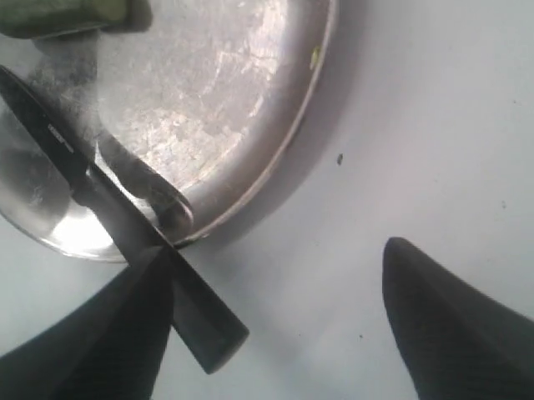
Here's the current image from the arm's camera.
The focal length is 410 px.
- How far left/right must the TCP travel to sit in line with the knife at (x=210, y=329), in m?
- Just about 0.022 meters to the left.
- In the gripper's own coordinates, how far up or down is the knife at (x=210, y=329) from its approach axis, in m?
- Shift 0.035 meters down.
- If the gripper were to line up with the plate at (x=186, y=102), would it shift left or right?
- That's left.
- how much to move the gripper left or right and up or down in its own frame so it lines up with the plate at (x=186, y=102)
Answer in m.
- It's 0.038 meters to the left and 0.040 meters up in the gripper's frame.
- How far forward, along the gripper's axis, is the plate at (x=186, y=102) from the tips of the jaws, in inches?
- 3.8 inches or so.
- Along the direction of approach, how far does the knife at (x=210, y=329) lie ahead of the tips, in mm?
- 28 millimeters along the approach axis.
